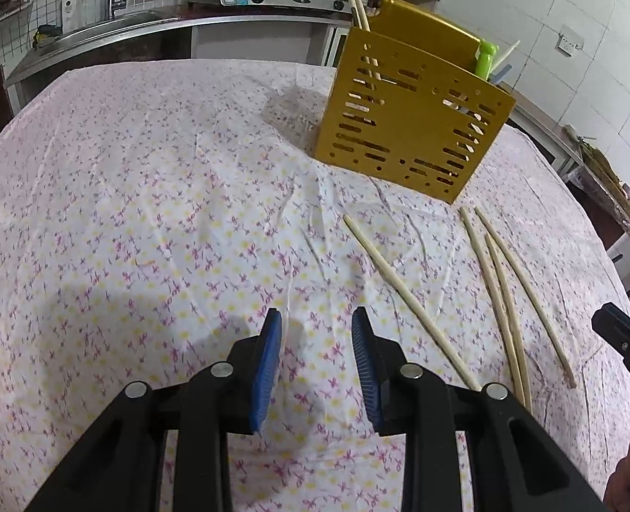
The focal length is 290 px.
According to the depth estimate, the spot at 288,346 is 0.155 m from the camera.
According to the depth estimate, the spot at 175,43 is 0.675 m from the camera.
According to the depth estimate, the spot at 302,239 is 0.198 m from the camera.
